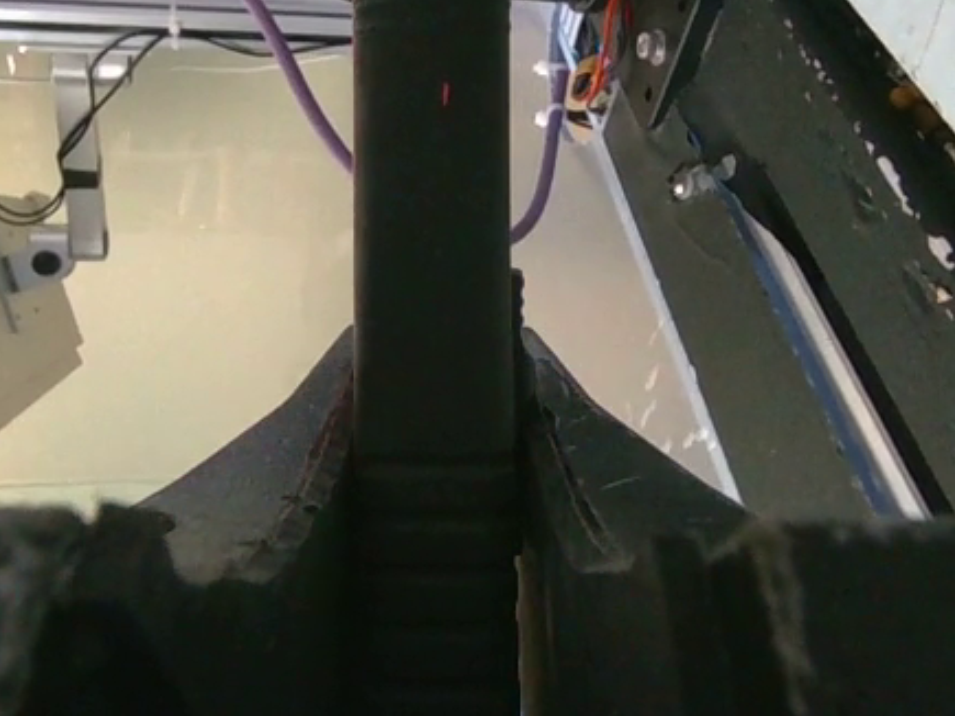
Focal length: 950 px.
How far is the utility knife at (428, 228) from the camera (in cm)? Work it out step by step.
Physical span ≈ 1.6 cm
Opposite edges: (354, 228), (508, 228)
Span in pixels = 508 − 354 = 154 px
Distance from the camera = focal length × physical span / span in pixels = 950 × 1.6 / 154 = 9.9 cm
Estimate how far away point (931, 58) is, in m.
0.230
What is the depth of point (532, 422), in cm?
10.3
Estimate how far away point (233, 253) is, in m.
0.996
